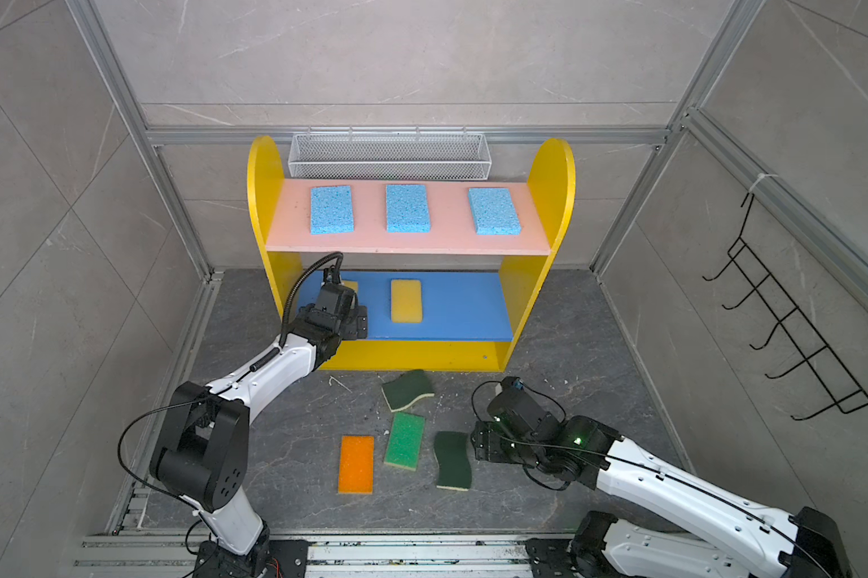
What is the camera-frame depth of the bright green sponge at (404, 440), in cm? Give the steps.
Real span ≈ 11.5 cm
Opposite edges: (398, 467), (410, 413)
Span in pixels = √((410 - 398)² + (467 - 413)²) = 55 px
Focal length ≈ 410 px
Depth = focal length · real span / span in pixels = 410 · 11.5 / 55 = 85.7 cm
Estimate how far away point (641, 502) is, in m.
0.51
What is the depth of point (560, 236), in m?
0.68
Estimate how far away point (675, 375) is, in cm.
97.1
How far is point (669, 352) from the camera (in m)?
0.98
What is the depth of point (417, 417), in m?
0.92
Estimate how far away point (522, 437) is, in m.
0.61
